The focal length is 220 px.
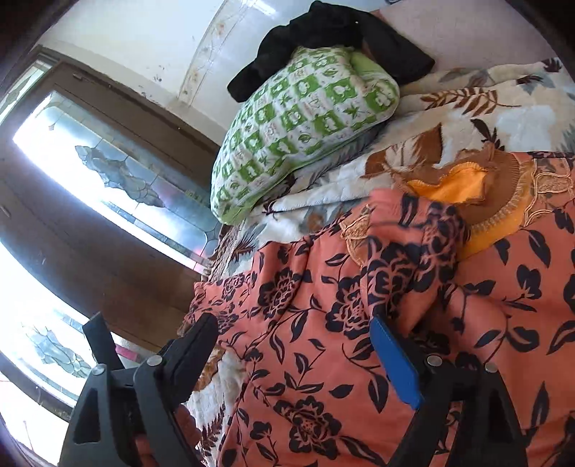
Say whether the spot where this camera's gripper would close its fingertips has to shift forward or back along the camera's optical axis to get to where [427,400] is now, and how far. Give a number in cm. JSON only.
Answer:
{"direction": "back", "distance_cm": 7.9}

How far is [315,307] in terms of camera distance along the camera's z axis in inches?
9.22

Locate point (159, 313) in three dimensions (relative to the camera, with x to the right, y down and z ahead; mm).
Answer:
(-557, 254, 783)

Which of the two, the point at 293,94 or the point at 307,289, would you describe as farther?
the point at 293,94

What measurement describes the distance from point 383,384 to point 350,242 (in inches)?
6.04

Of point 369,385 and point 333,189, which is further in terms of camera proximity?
point 333,189

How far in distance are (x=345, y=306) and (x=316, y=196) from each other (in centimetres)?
18.8

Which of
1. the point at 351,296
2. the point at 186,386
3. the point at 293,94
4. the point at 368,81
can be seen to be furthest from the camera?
the point at 293,94

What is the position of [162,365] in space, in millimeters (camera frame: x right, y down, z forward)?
(-50, 43, 66)

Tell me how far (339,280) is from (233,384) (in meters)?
0.204

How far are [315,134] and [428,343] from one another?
33.0cm

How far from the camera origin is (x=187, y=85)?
2.413ft

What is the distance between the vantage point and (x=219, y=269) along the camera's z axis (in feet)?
1.827

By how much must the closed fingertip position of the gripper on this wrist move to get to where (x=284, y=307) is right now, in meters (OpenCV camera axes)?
(-0.010, 0.028, 0.129)

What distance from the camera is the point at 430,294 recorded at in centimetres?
13.2

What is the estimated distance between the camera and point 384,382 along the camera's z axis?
13.6 centimetres

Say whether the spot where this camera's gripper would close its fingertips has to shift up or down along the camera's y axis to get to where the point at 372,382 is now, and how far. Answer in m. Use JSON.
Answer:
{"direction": "down", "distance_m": 0.064}

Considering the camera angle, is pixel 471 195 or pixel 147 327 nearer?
pixel 471 195

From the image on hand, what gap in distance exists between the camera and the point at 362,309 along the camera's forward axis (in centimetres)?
19.2

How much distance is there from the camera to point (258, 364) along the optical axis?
226 millimetres

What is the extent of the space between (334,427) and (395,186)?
0.824 feet

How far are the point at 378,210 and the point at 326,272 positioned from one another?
0.099m

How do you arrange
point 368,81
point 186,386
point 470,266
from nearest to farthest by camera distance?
point 186,386, point 470,266, point 368,81

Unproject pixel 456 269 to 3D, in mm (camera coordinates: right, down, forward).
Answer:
(131, 13, 140)

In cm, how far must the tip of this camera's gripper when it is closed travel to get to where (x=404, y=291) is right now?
8.3

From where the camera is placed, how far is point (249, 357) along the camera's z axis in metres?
0.238

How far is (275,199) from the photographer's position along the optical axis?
484mm
